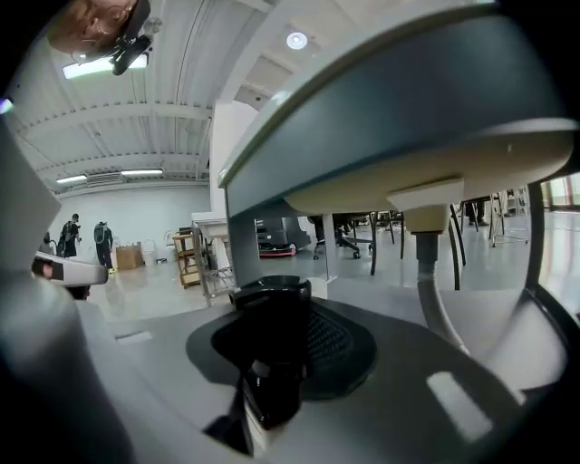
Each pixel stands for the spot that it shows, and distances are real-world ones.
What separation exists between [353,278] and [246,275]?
668 mm

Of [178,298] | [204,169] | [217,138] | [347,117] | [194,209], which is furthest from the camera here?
[194,209]

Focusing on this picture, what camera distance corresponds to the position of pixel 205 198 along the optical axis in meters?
4.45

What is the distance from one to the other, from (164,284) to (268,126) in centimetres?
253.9

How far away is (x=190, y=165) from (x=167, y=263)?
3021 mm

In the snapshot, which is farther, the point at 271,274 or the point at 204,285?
the point at 271,274

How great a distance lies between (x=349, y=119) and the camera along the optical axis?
71 mm

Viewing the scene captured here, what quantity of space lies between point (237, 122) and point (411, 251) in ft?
12.10

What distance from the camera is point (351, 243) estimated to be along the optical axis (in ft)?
3.83

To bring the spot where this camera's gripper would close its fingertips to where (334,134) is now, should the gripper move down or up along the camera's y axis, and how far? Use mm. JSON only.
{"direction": "up", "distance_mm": 118}

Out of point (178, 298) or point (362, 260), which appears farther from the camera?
point (178, 298)

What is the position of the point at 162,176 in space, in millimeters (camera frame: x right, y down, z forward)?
(-3961, -1696, 3375)

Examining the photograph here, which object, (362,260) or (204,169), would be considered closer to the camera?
(362,260)

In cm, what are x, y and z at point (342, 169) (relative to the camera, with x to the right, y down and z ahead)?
(3.8, -4.0, 8.4)

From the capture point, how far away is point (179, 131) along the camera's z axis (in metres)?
2.10

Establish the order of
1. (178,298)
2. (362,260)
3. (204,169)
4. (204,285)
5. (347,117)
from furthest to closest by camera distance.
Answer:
(204,169), (178,298), (362,260), (204,285), (347,117)

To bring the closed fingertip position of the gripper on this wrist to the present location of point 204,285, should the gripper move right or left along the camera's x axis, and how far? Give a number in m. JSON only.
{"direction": "left", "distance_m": 0.518}

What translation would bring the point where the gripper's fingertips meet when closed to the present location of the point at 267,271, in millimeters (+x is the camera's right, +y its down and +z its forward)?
(-139, 292, 972)

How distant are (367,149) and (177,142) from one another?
398.3 cm

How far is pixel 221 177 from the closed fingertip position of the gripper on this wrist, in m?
0.27

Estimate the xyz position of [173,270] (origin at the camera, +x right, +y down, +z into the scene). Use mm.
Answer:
(-2460, 914, 2451)

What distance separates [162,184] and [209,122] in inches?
120.88

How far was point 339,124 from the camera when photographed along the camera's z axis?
7.7 centimetres

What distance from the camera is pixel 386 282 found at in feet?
1.93

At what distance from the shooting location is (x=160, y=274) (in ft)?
7.15

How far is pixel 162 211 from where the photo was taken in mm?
3587

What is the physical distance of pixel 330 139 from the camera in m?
0.08
